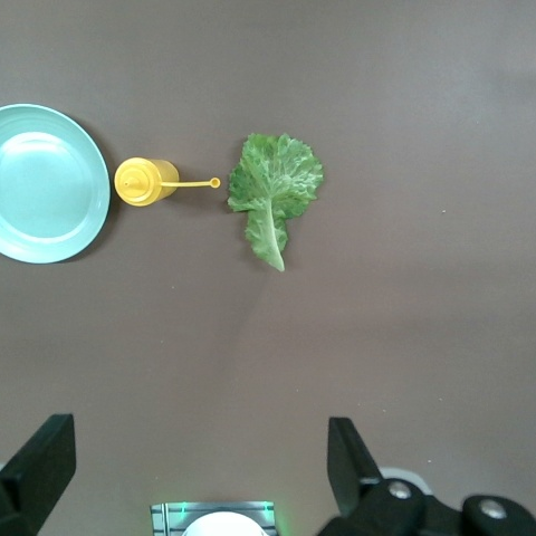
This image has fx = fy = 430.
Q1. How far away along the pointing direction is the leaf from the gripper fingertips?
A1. 402 mm

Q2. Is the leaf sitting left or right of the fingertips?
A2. Right

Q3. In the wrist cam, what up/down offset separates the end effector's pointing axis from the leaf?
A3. 133 mm up

